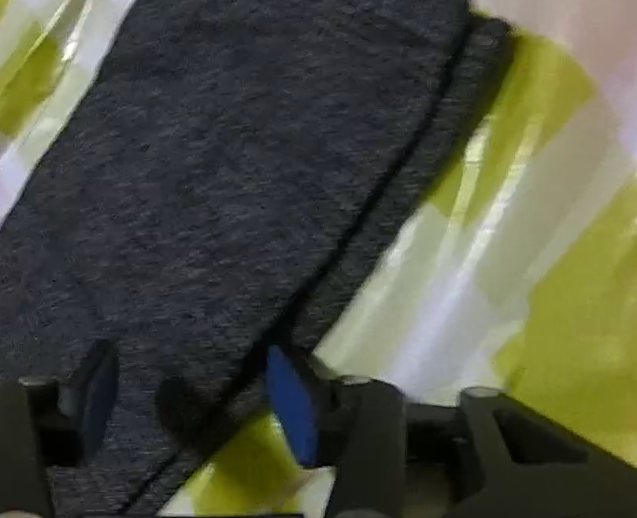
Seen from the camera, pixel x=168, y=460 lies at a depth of 0.16m.
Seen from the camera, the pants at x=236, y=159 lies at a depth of 0.18m.
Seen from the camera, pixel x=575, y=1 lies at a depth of 0.13m.
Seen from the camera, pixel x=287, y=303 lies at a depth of 0.16m.
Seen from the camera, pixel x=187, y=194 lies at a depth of 0.18m.
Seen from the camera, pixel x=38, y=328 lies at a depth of 0.20m.
